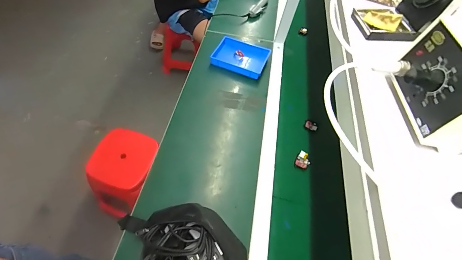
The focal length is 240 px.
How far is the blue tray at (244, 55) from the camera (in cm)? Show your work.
Edge pixels: (214, 49), (264, 66)
Real size ≈ 20.5 cm
Size in the image = √((264 - 214)² + (66 - 49)²) = 53 px
Depth = focal length · real size / size in the image = 240 · 20.5 / 53 = 92.8 cm
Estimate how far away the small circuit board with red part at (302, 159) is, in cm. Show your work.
Edge pixels: (307, 152), (298, 167)
Real size ≈ 5.0 cm
Size in the image = √((307 - 298)² + (167 - 152)²) = 17 px
Depth = focal length · real size / size in the image = 240 · 5.0 / 17 = 70.6 cm
